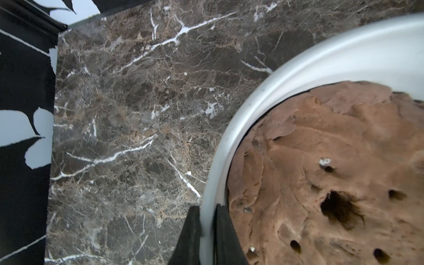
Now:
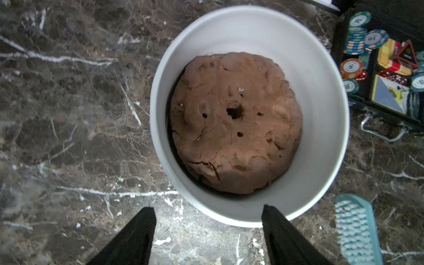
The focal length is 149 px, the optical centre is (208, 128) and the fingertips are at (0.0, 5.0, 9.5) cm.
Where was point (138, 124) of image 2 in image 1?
[197, 197]
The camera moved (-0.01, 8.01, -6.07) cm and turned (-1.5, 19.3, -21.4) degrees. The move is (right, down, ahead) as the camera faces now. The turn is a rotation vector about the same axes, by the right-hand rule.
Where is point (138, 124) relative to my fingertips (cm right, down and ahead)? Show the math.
Same point in image 1: (197, 197)
Lens distortion: small, but non-square pixels can throw off triangulation
Depth by eye ~ 28.9 cm
Right of the camera = (x - centre x) * depth / focal length = (138 - 208) * 28.9 / 149 = -13.6 cm
Down from the camera = (y - centre y) * depth / focal length = (124 - 128) * 28.9 / 149 = -0.8 cm
Offset = (right, down, depth) - fingertips = (-13.6, -0.8, 28.9) - (0.0, 5.0, 9.5) = (-13.6, -5.8, 19.4) cm
Would the fingertips close on that exact spot? no
